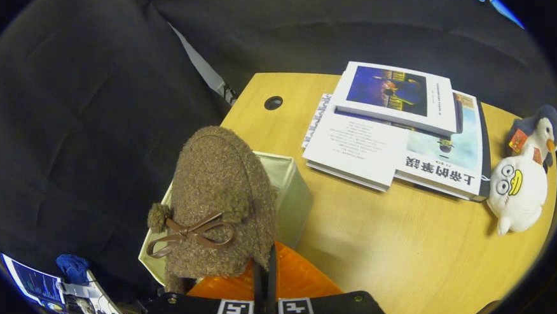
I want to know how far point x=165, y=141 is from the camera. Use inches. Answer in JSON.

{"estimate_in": 31.0}

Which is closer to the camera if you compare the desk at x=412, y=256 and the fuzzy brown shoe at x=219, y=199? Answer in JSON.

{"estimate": "fuzzy brown shoe"}

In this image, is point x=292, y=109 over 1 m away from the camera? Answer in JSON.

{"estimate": false}

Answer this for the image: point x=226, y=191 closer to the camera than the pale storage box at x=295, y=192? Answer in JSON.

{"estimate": true}

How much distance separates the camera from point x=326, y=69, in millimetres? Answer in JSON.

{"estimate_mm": 593}

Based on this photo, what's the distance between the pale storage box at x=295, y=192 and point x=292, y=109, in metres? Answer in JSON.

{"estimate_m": 0.328}

